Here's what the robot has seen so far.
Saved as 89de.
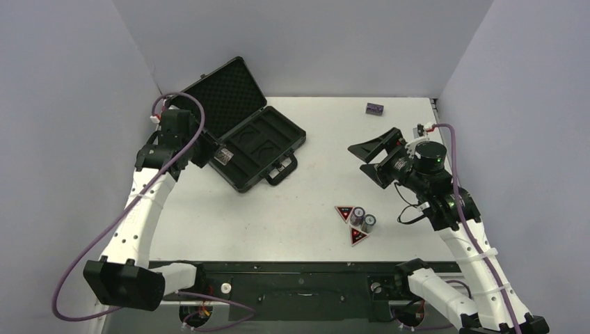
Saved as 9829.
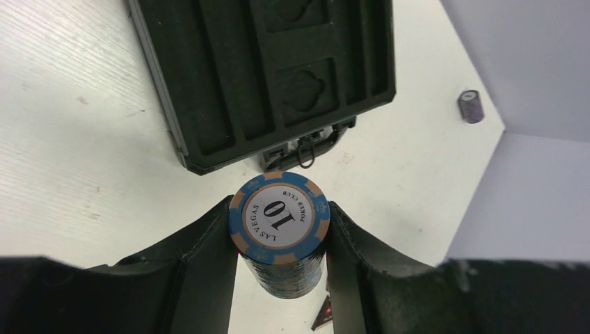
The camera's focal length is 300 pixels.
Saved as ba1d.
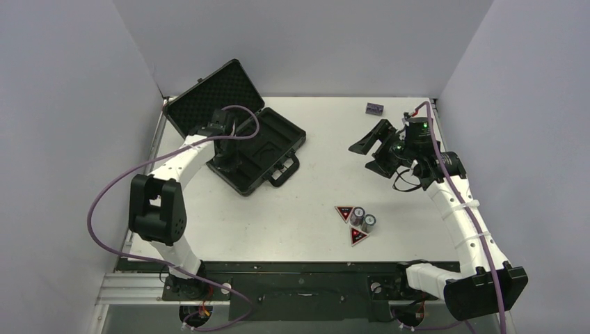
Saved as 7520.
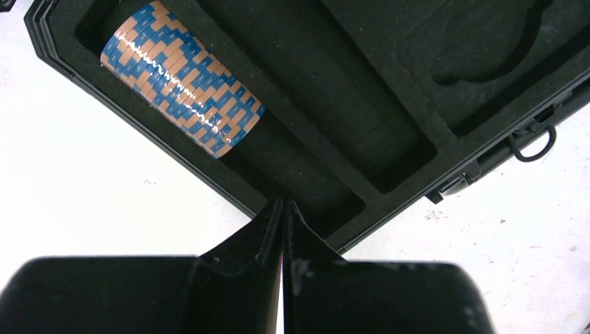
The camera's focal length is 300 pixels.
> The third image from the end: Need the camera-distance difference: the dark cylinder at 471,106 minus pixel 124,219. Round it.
Roughly 13 inches.
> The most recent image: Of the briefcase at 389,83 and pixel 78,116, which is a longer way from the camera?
Pixel 78,116, by depth.
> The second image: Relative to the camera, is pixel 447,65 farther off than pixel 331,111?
yes
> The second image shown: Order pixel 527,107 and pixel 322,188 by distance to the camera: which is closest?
Looks like pixel 322,188.
